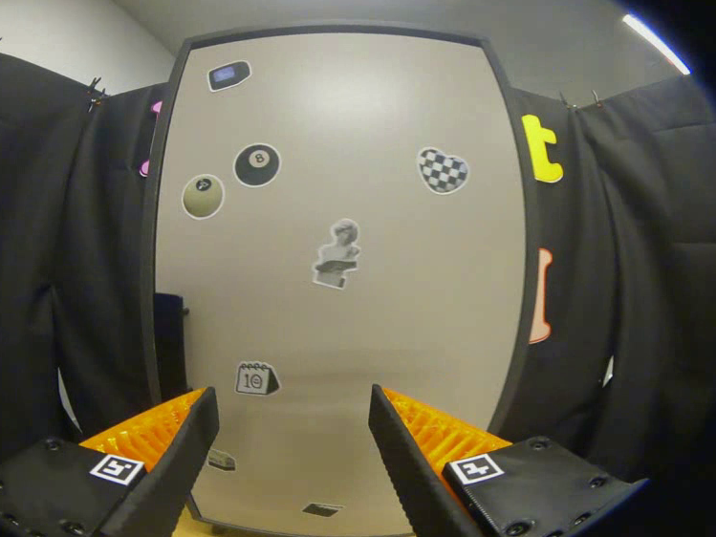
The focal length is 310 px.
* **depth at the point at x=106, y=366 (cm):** 76
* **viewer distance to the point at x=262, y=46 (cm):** 25
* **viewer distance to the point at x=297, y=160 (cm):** 26
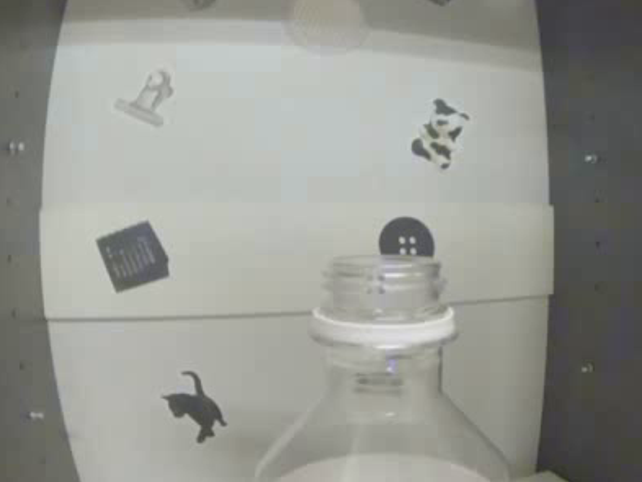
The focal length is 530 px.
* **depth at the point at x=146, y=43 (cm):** 33
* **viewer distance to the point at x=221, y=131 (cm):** 33
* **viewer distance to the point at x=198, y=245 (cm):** 33
